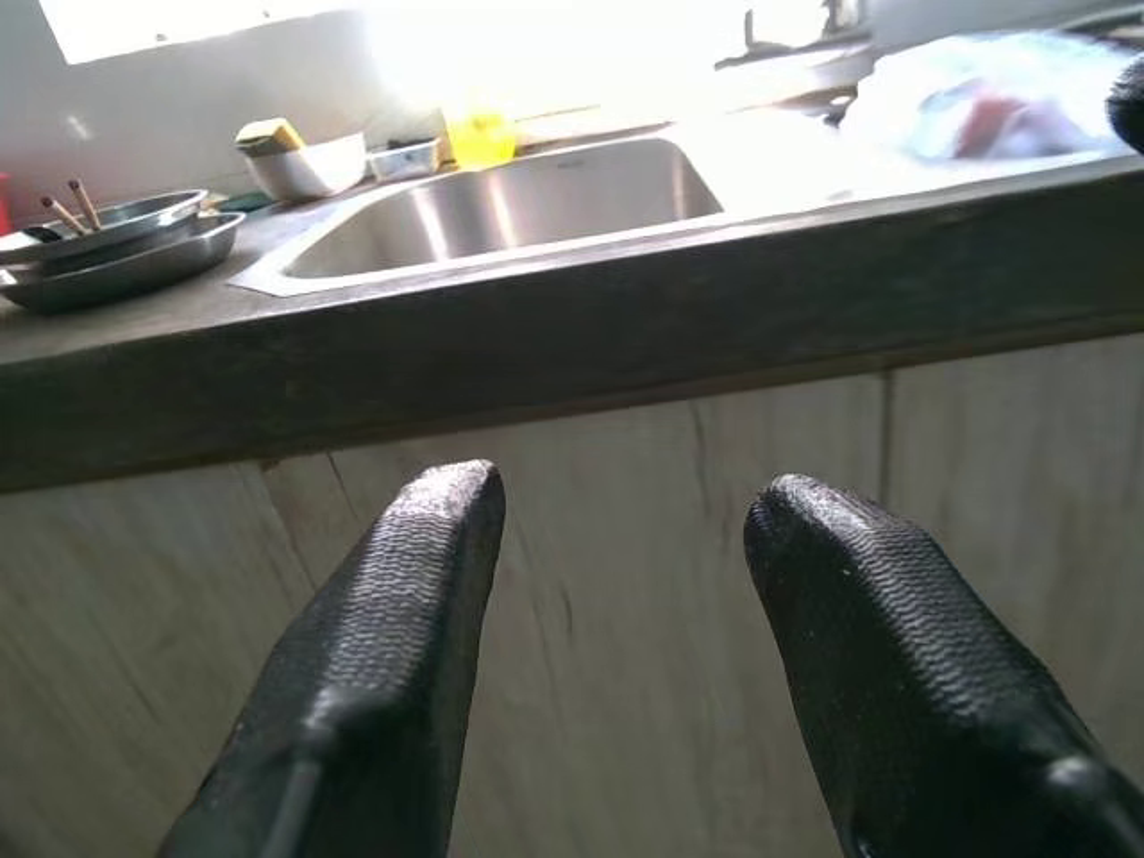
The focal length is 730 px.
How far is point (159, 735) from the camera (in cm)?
59.6
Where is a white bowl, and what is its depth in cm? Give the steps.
Position in the image: (306, 167)
Edge pixels: (257, 184), (365, 159)
Size in pixels = sqrt((365 - 257)**2 + (184 - 159)**2) = 111 px
Physical size ~ 11.9 cm
Distance = focal length * physical size / size in pixels = 730 * 11.9 / 111 = 78.3 cm
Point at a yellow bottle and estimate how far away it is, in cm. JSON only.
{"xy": [478, 134], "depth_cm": 80.8}
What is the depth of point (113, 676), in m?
0.562
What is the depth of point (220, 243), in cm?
55.0
